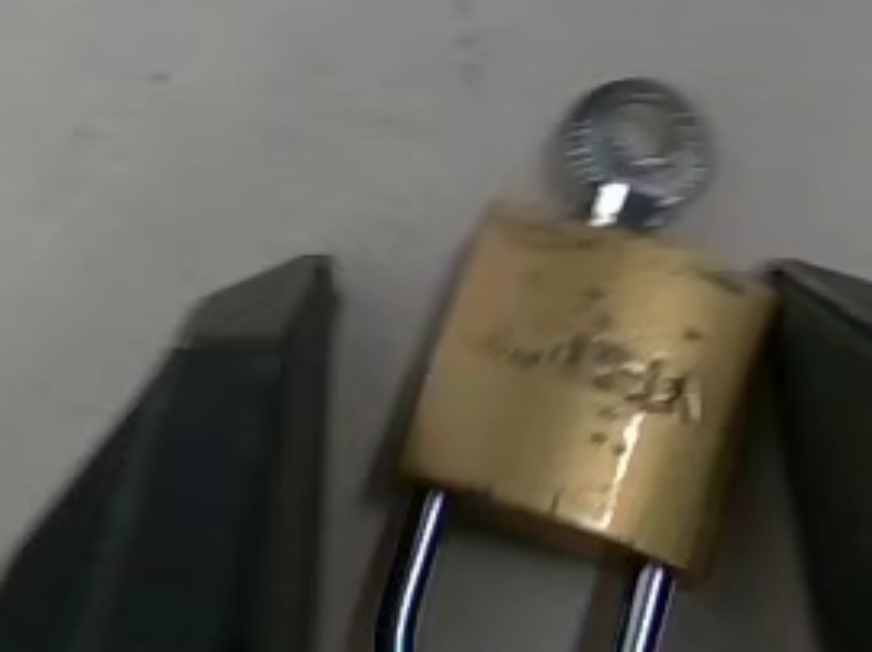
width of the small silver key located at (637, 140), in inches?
0.5 in
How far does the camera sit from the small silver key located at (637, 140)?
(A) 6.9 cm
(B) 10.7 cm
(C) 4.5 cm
(B) 10.7 cm
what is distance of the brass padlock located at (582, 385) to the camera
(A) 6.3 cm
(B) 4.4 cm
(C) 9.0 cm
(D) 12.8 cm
(C) 9.0 cm
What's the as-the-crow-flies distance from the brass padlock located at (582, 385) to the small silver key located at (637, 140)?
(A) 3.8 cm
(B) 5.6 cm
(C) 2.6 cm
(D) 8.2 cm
(C) 2.6 cm
